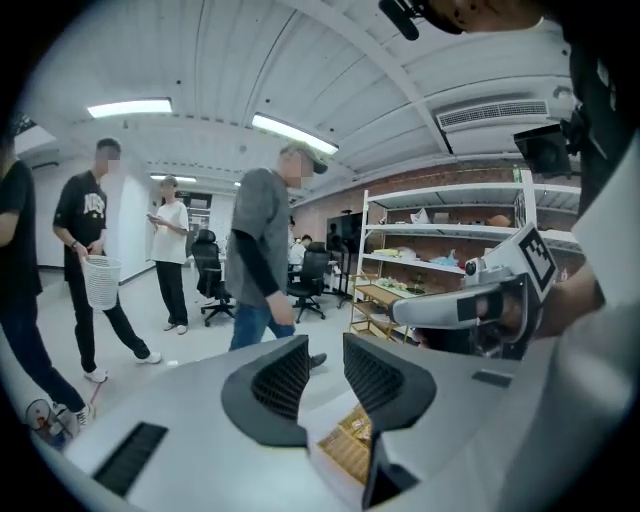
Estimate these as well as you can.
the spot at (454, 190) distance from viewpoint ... 1.21 metres
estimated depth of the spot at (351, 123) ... 1.73 metres
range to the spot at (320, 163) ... 0.74 metres
